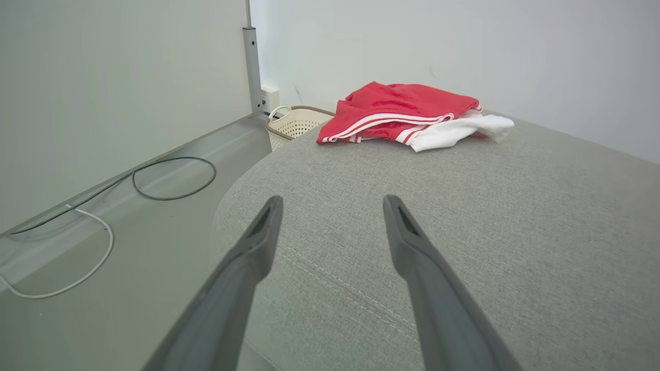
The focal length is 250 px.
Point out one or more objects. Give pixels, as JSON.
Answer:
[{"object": "white cable", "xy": [111, 237]}]

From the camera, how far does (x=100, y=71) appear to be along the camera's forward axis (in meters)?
0.54

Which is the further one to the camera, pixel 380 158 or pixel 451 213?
pixel 380 158

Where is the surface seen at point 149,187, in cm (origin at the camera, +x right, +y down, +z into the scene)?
(-53.1, 2.6, 75.0)

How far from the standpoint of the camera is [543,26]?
482 mm

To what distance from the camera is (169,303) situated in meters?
0.48

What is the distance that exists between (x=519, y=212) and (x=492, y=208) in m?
0.03

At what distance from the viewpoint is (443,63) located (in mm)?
614

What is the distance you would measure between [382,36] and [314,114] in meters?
0.33

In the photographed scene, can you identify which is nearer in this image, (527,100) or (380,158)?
(380,158)

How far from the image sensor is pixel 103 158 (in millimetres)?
605

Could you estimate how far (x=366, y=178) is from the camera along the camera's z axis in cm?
27.3

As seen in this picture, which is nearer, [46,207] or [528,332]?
[528,332]

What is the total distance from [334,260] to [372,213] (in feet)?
0.20

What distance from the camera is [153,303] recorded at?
477 millimetres

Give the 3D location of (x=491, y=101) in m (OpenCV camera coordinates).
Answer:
(0.391, -0.184, 0.592)

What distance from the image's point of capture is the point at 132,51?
0.57 m

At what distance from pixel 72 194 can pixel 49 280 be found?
0.641 feet
